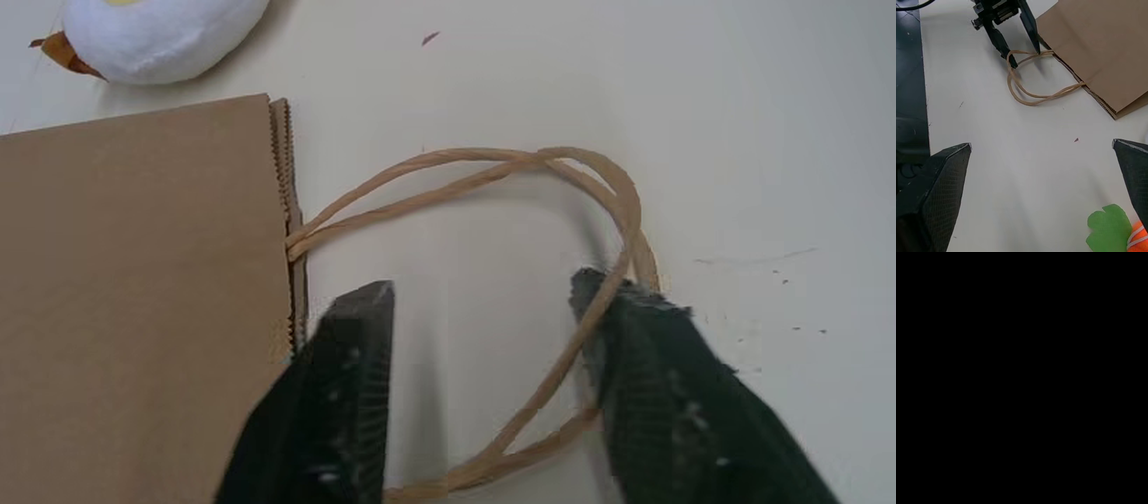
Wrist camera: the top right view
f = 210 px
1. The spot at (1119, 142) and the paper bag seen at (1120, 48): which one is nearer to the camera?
the spot at (1119, 142)
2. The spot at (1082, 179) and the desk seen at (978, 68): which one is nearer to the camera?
the spot at (1082, 179)
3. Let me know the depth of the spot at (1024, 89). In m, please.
approx. 0.264 m
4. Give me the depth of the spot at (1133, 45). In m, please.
approx. 0.248 m
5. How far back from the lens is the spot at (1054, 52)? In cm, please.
approx. 29.7 cm
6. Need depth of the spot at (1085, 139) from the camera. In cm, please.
approx. 22.3 cm
